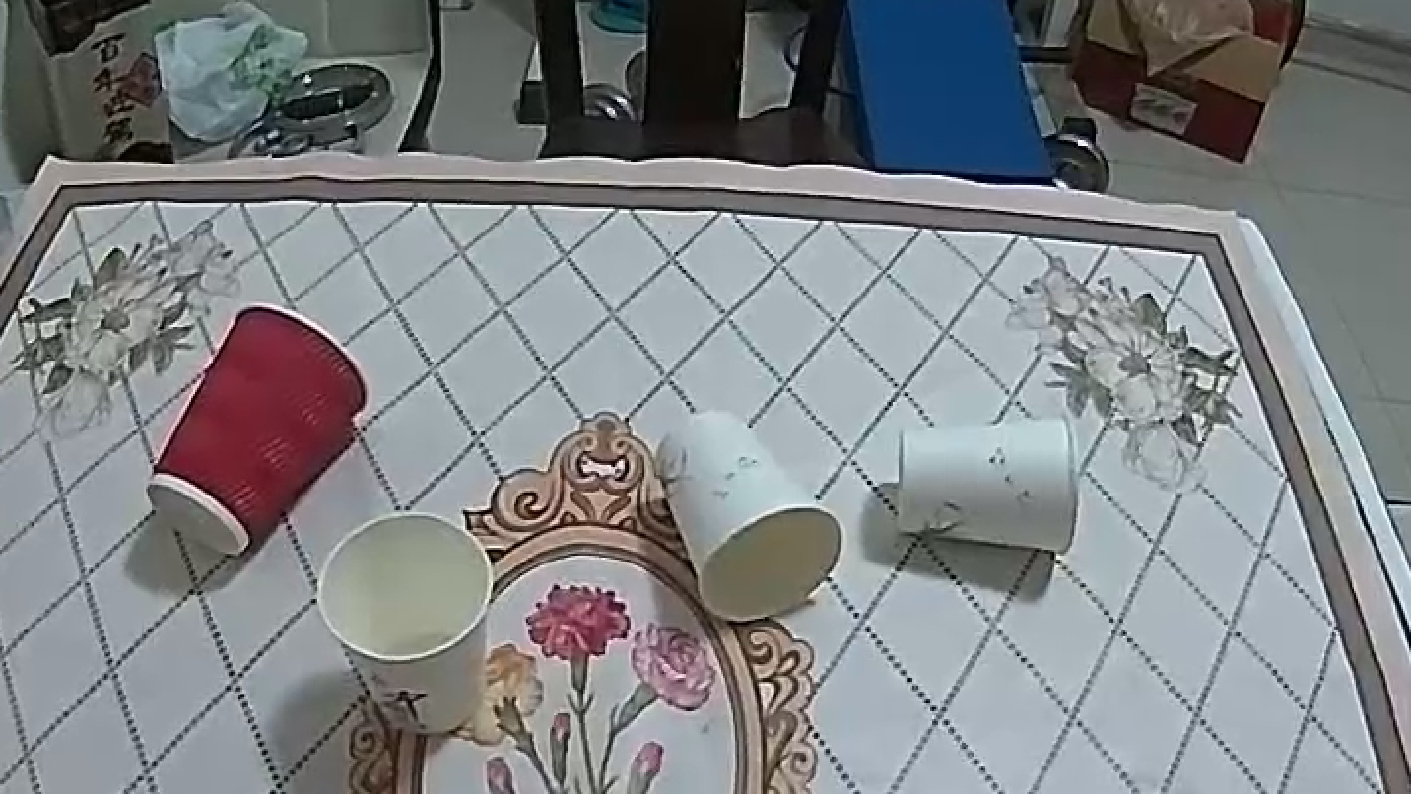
Of the cream cup at (406, 613) or the white cup at (751, 511), which would a right-moving sweep hit last? the white cup
If you sort the white cup at (751, 511) and the cream cup at (406, 613) by x ascending, which is at index 0, the cream cup at (406, 613) or the white cup at (751, 511)? the cream cup
To slide the red ribbed cup at (255, 426) away from the centre of the photo, which side of it should you push on, right or left? right
